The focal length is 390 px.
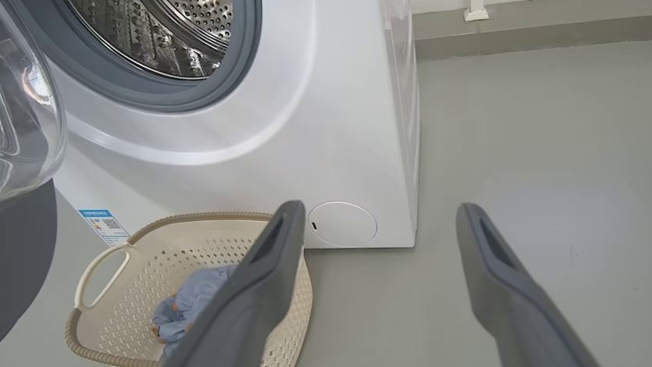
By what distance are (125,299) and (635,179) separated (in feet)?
2.64

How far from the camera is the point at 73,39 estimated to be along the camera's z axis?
1.667ft

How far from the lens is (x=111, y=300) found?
549 millimetres

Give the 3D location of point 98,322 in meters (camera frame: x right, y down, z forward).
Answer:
(-0.286, 0.174, 0.528)

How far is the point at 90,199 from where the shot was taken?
2.144ft

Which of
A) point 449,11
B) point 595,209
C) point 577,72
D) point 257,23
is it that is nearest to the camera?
point 257,23

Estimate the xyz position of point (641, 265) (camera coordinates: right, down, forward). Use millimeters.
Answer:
(423, 113, 482)

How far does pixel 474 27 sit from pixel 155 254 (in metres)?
0.95

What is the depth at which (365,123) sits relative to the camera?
44.6cm

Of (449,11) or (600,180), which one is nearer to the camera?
(600,180)

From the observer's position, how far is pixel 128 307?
0.57 meters

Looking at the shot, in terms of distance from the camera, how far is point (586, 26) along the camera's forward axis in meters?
0.92

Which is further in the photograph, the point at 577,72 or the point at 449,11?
the point at 449,11

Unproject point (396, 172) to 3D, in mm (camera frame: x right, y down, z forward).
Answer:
(89, -14, 484)

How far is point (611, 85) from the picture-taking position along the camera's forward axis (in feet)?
2.61

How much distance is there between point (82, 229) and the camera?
0.87 metres

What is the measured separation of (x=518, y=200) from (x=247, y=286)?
0.64m

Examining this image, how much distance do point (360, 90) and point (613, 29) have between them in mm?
924

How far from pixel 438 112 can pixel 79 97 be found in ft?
2.25

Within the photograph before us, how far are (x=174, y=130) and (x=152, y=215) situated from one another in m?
0.18

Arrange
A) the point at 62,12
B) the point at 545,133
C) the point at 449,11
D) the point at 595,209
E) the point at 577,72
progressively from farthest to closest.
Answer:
1. the point at 449,11
2. the point at 577,72
3. the point at 545,133
4. the point at 595,209
5. the point at 62,12

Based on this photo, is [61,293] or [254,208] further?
[61,293]

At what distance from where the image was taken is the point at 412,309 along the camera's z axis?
1.748 ft
